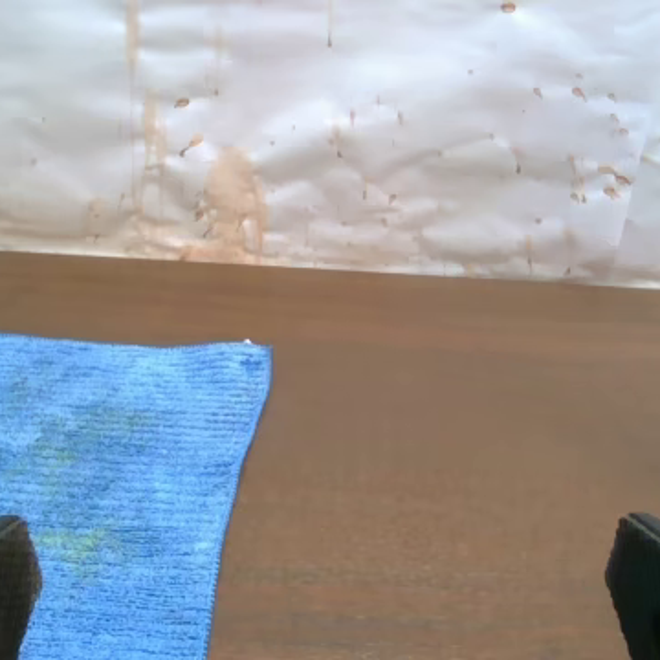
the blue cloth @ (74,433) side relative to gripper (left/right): left
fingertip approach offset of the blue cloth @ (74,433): 23 cm
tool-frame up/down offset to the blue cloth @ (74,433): 15 cm down
